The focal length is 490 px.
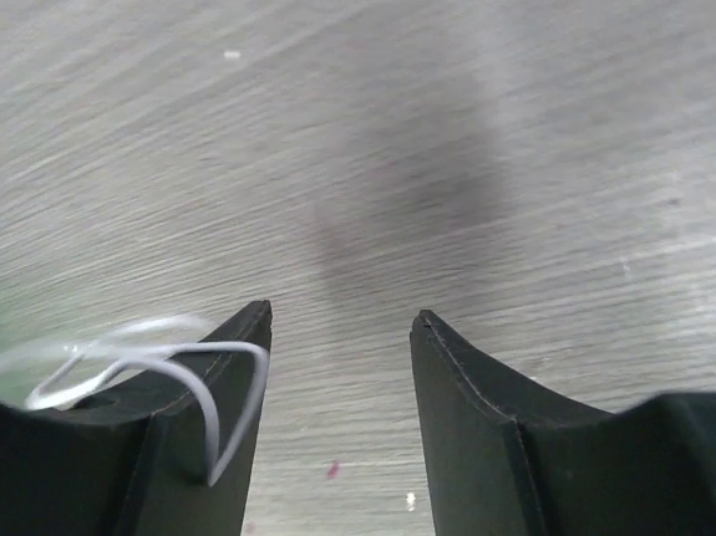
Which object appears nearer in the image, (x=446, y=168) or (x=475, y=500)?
(x=475, y=500)

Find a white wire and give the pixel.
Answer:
(147,357)

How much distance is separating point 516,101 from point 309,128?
0.073 meters

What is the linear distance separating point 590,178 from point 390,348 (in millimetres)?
93

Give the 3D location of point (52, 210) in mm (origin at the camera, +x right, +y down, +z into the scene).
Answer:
(-148, -28, 232)

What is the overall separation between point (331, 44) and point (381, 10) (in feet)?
0.068

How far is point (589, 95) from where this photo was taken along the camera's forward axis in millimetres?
150

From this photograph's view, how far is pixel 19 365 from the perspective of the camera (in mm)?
265

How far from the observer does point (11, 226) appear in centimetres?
24.3

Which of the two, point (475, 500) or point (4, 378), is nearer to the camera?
point (475, 500)

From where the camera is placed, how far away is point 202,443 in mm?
83

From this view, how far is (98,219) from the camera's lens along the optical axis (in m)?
0.223

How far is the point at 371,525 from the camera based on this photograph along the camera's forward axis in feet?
0.696

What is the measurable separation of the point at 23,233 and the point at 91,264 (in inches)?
1.81

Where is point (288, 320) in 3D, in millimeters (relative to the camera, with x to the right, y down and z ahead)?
(-29, 22, 203)

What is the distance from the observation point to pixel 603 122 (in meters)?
0.151

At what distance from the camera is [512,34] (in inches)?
6.02

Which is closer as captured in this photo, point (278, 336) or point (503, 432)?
point (503, 432)
